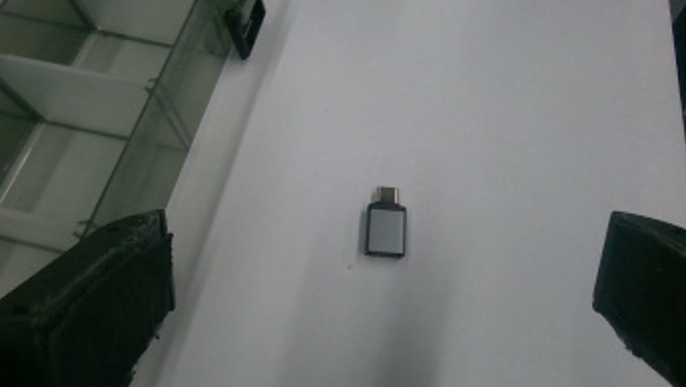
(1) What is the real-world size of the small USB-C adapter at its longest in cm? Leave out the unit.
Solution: 2.6
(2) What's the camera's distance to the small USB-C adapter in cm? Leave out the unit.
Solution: 16.0
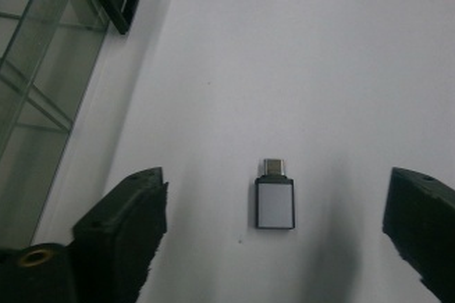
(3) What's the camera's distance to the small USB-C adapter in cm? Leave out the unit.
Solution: 11.2
